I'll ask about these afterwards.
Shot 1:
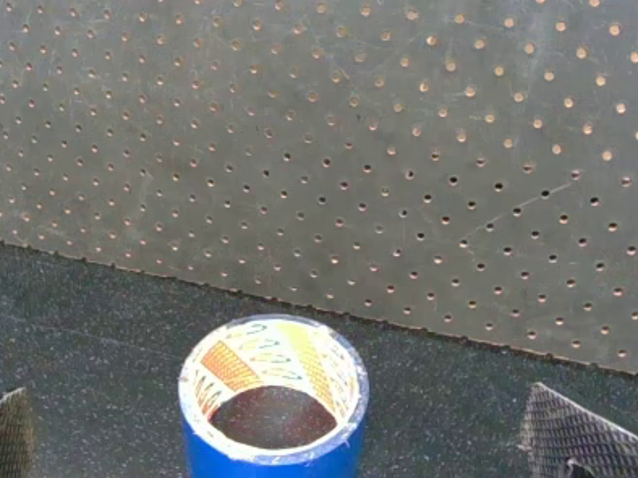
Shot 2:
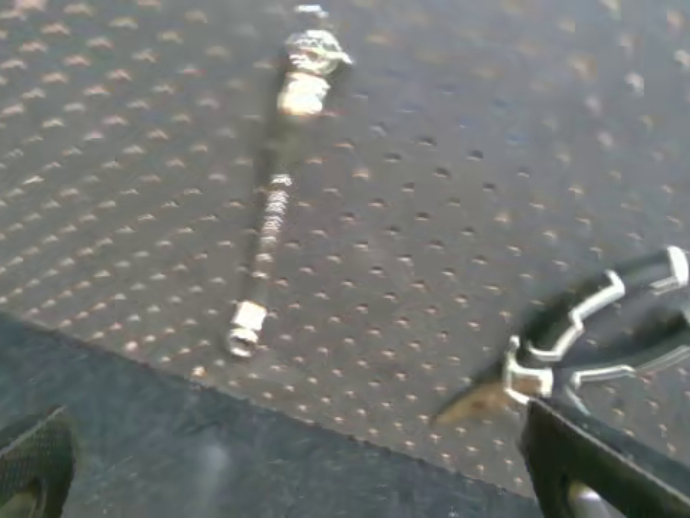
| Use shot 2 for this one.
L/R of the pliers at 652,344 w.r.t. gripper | Right |
